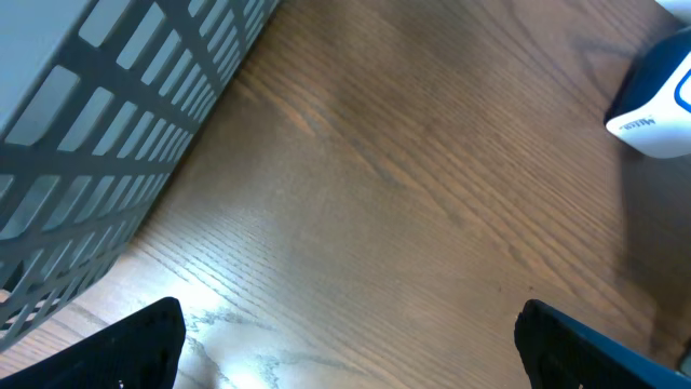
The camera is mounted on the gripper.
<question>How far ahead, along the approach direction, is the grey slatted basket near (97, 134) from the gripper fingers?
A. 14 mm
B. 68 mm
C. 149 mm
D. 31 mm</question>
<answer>B.</answer>
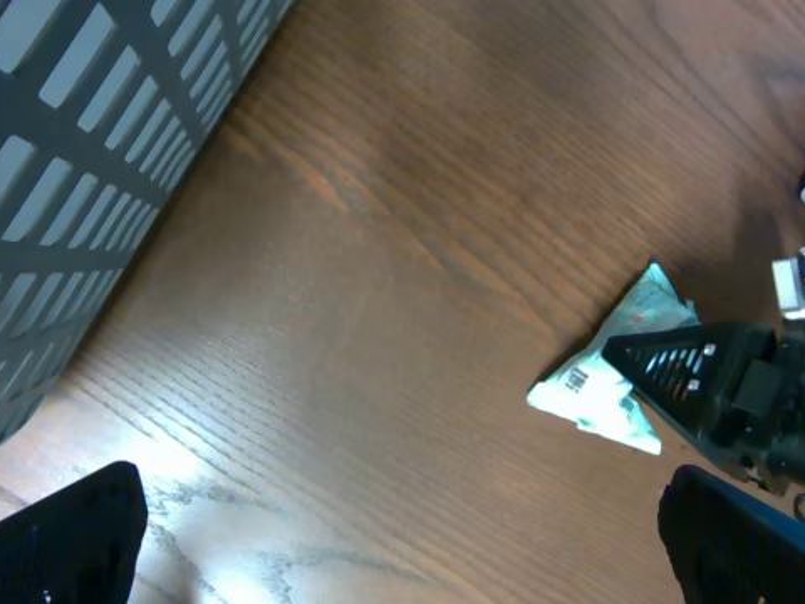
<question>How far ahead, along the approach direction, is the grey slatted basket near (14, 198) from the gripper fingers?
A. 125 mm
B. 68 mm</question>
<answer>B.</answer>
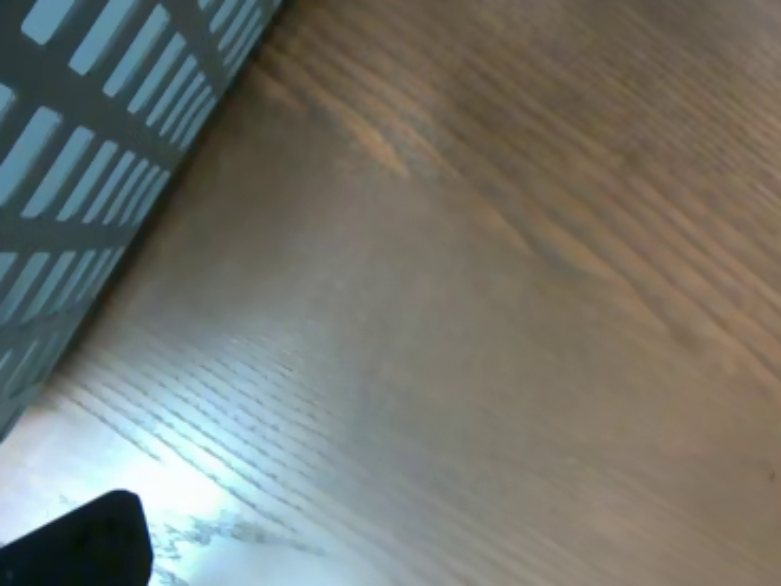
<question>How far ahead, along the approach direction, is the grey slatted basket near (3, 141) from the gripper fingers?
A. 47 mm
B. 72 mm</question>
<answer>B.</answer>
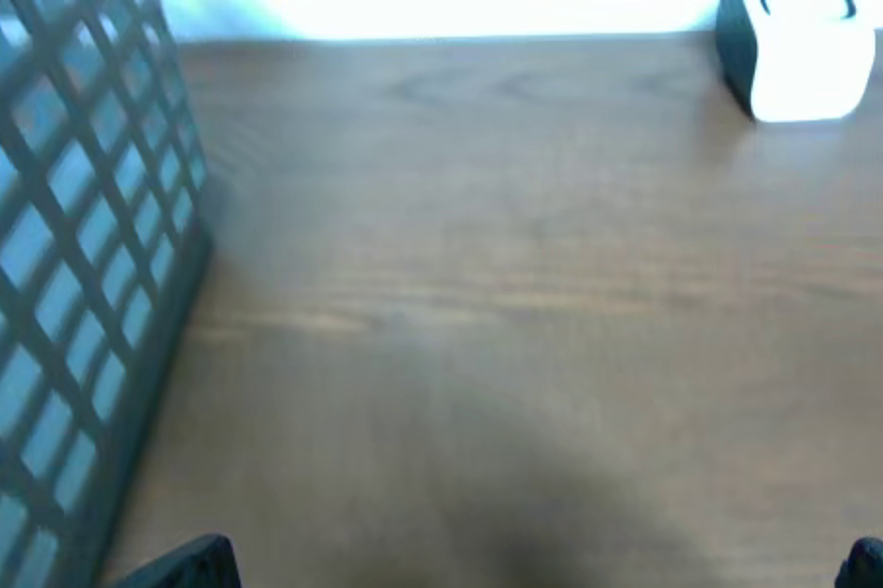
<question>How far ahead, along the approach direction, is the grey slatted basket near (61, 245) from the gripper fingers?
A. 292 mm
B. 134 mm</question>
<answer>B.</answer>
